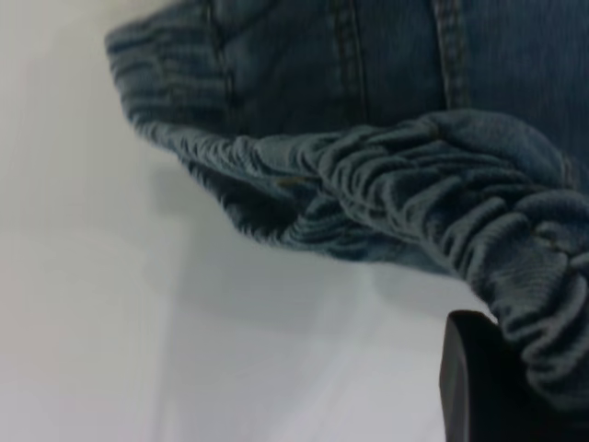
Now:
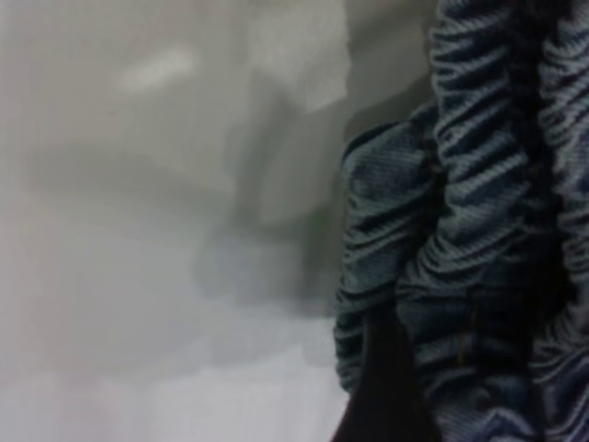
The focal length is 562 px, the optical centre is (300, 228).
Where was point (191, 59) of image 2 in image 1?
out of view
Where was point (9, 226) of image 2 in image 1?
out of view
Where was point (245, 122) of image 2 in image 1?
out of view
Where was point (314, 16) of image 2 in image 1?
out of view
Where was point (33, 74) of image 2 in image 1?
out of view
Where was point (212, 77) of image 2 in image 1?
out of view
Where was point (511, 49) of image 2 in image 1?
out of view
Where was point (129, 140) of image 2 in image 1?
out of view
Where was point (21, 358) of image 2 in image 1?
out of view
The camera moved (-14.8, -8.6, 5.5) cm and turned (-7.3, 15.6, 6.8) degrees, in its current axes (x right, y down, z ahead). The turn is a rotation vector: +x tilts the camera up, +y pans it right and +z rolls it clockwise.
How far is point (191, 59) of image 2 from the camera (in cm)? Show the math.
Same point in image 1: out of view, so can't triangulate
Depth by eye ≈ 12.0 cm
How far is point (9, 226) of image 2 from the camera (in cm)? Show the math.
Same point in image 1: out of view, so can't triangulate
Depth by eye ≈ 11.9 cm
